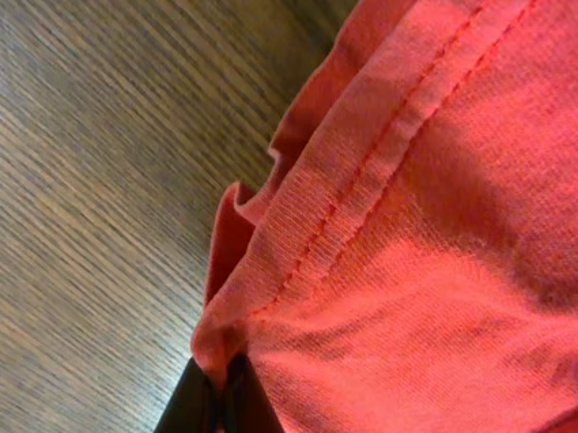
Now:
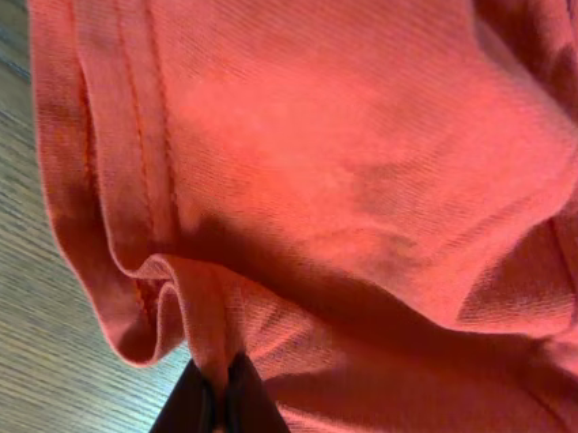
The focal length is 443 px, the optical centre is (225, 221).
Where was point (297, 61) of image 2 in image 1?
out of view
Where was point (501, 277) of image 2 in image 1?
out of view
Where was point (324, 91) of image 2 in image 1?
out of view
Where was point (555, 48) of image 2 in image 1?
out of view
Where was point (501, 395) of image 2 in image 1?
out of view
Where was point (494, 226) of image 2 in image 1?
out of view
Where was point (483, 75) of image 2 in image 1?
out of view
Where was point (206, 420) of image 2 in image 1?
on the gripper
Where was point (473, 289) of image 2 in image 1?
out of view
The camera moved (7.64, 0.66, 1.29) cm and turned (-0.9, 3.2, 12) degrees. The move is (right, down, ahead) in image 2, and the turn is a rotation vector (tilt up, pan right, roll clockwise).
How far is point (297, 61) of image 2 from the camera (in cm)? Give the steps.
Match in image 1: out of view, so can't triangulate
Depth by eye ≈ 9.1 cm
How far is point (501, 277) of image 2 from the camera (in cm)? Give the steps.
Match in image 1: out of view, so can't triangulate
Depth by eye ≈ 11.9 cm
